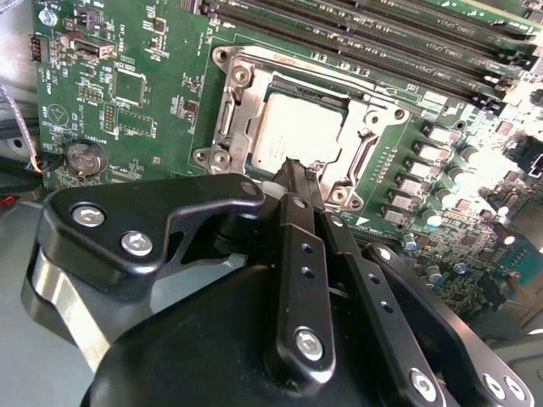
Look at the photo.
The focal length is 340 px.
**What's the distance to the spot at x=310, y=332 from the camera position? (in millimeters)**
About 67 millimeters

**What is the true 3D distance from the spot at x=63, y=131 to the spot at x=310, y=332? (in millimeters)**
About 194 millimeters

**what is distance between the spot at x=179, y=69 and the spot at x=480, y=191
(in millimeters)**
About 177 millimeters

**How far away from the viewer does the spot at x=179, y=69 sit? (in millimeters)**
About 171 millimeters

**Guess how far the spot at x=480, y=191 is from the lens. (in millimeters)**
About 188 millimeters

